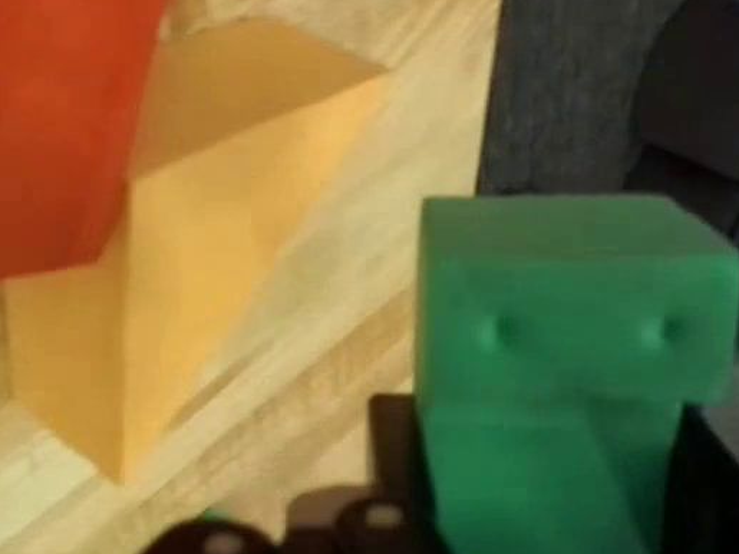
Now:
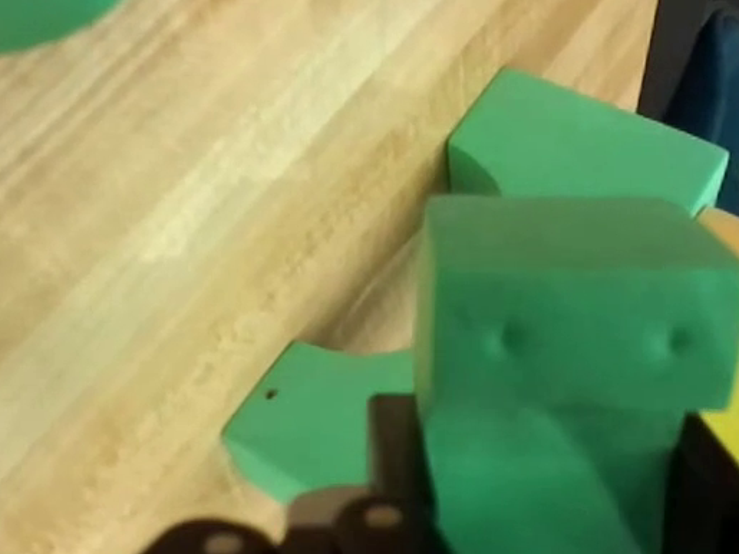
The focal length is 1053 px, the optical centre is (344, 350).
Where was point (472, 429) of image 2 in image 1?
moved
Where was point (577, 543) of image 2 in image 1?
moved
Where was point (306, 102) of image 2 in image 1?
out of view
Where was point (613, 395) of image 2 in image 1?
moved
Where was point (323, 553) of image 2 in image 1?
on the gripper
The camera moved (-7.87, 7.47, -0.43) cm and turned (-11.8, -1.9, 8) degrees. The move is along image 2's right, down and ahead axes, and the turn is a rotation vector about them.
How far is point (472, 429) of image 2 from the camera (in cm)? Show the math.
Match in image 1: it moved, so can't triangulate
Estimated depth ≈ 14.7 cm
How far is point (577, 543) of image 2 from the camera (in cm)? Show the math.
Match in image 1: it moved, so can't triangulate
Estimated depth ≈ 15.3 cm
